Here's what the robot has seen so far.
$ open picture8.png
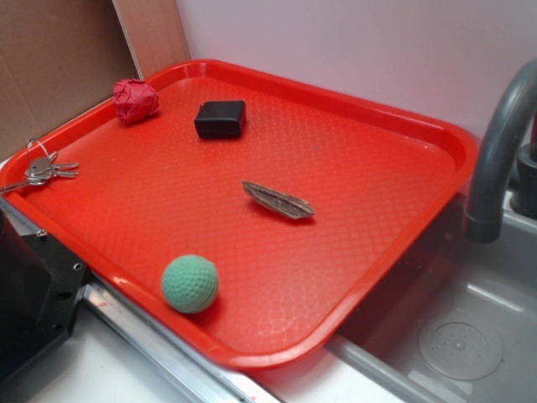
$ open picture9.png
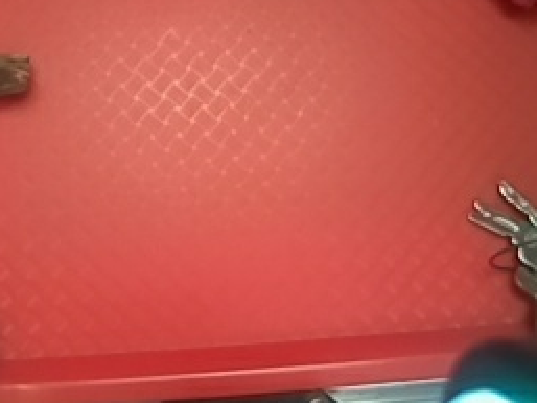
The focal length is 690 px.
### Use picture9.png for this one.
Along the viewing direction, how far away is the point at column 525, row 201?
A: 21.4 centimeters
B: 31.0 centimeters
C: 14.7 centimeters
B

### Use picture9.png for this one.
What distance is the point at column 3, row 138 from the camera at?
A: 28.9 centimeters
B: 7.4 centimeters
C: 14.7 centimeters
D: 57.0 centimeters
A

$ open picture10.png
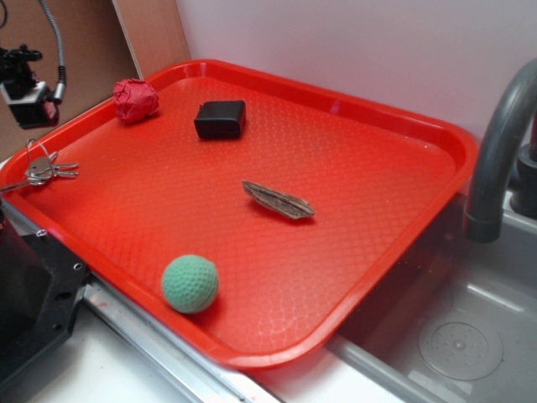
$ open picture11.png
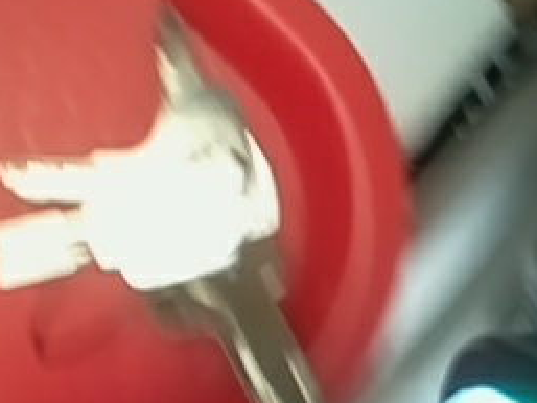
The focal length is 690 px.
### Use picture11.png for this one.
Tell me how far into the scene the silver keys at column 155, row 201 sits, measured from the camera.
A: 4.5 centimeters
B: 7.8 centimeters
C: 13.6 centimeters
C

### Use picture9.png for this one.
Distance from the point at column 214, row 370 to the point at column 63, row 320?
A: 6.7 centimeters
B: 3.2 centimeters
A

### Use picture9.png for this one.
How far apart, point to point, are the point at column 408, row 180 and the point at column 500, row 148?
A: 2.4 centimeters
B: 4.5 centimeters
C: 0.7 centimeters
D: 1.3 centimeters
B

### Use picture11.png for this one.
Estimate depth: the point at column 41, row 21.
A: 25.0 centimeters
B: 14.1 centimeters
B

